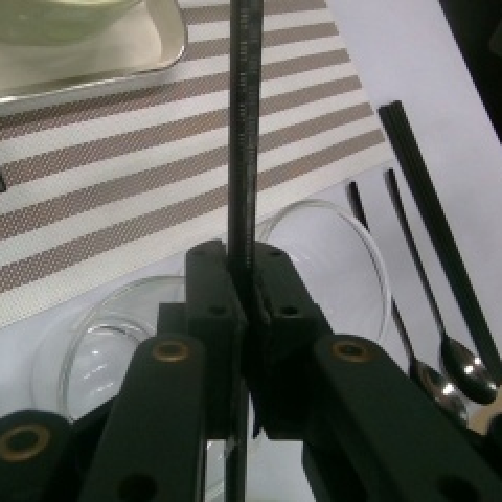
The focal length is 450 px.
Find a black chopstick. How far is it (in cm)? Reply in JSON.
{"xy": [392, 113], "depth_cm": 35.8}
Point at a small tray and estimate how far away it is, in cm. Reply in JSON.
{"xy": [11, 72], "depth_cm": 21.9}
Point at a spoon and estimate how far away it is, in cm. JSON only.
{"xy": [467, 371], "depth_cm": 32.6}
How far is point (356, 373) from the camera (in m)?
0.068
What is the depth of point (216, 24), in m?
0.294
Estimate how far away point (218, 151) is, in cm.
27.5
